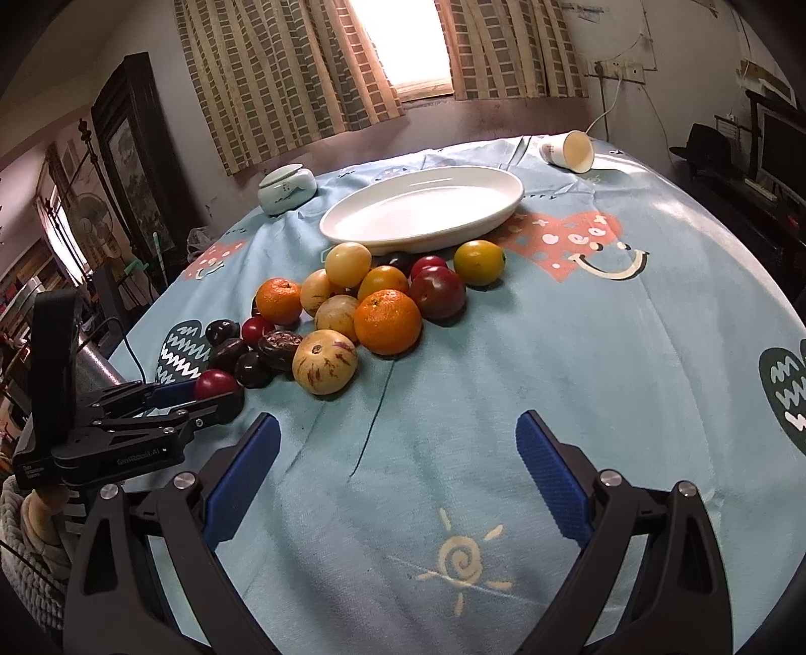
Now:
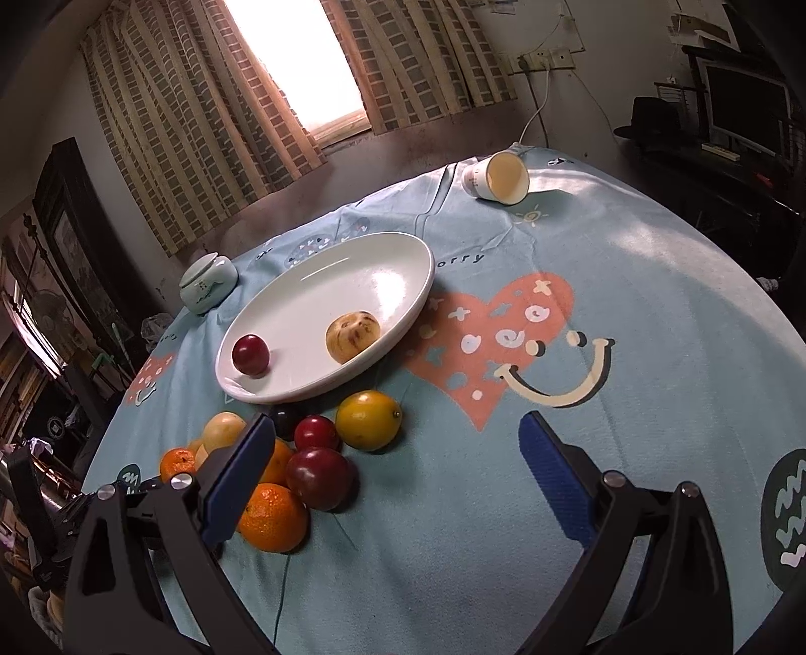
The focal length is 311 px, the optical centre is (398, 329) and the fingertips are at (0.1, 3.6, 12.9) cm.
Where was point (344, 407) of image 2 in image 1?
[465, 246]
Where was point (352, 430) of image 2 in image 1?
[471, 261]
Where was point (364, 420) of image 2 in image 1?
[480, 257]
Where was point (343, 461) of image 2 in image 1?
[462, 280]
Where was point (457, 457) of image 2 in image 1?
[545, 295]
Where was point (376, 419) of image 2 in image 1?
[490, 257]
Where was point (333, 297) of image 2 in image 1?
[434, 197]
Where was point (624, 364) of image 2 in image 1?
[656, 263]
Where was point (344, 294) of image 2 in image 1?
[445, 197]
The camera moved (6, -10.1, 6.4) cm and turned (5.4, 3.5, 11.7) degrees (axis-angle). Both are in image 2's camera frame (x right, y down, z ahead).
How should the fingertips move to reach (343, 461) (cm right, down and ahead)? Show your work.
Same point in image 1: (462, 280)
Lens distortion: too large to triangulate
Estimated depth ≈ 16.9 cm
Right of the camera ≈ -3.2 cm
Down from the camera ≈ 7.8 cm
From the fingertips = (right, down, depth) - fingertips = (-3.2, 7.8, 16.9) - (0.1, 3.6, 12.9) = (-3.3, 4.2, 4.0) cm
If I closed now, would that point be between the fingertips? no
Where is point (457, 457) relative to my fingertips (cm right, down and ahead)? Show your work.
Same point in image 1: (545, 295)
Lens distortion: too large to triangulate
Estimated depth ≈ 16.6 cm
Right of the camera ≈ 3.4 cm
Down from the camera ≈ 7.4 cm
From the fingertips = (right, down, depth) - fingertips = (3.4, 7.4, 16.6) - (0.1, 3.6, 12.9) = (3.3, 3.8, 3.7) cm
If I closed now, would that point be between the fingertips? no
